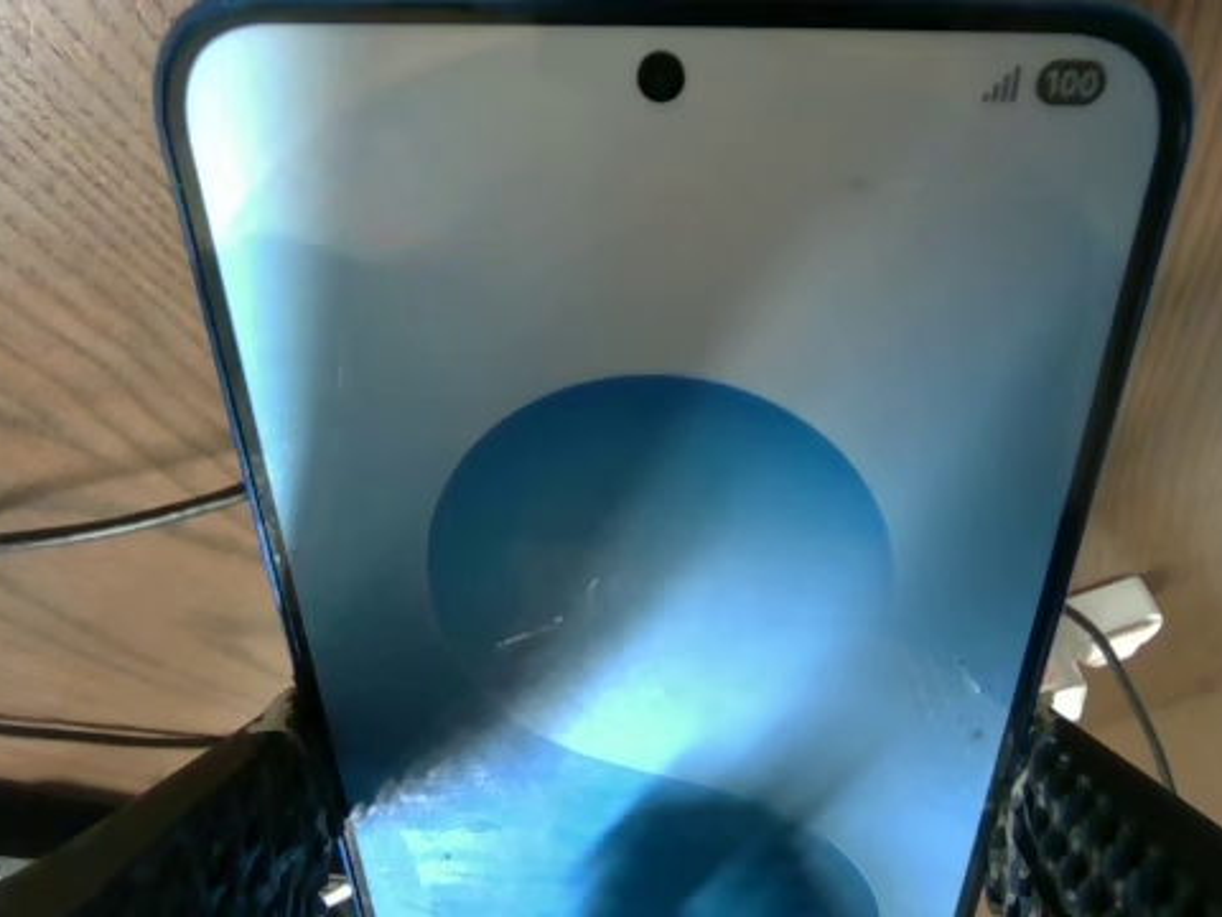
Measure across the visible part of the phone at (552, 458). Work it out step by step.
True size ~ 7.9 cm
Edge pixels: (243, 458), (1098, 458)
Size in the image = 1098 - 243 = 855 px
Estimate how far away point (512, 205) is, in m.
0.07
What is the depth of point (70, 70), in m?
0.13
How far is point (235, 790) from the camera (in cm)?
7.7
